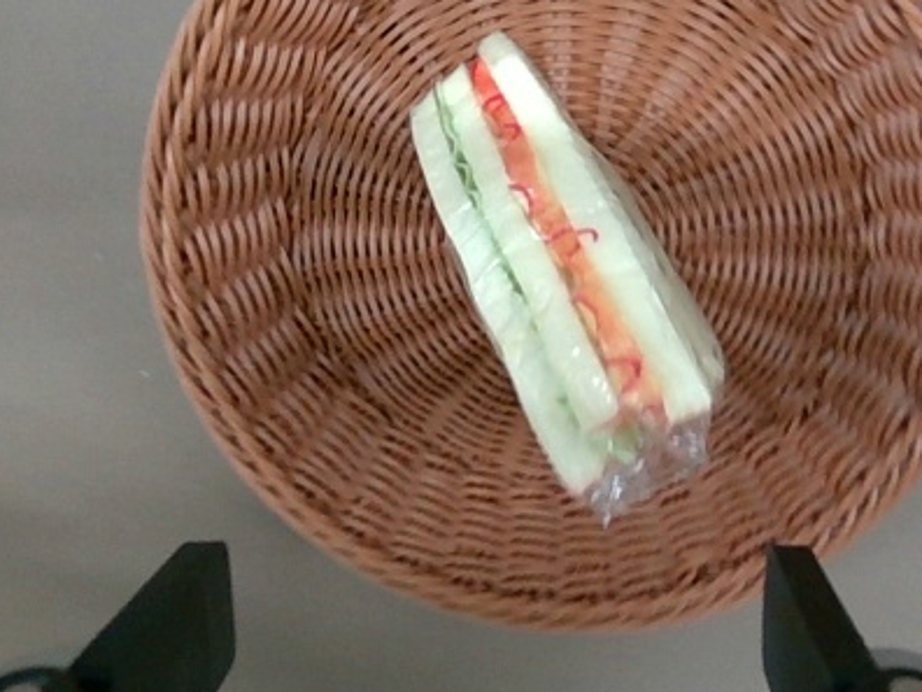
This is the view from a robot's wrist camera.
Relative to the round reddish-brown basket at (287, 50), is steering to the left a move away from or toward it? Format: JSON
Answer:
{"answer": "toward"}
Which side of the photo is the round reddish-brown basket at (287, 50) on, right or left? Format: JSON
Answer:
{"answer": "left"}
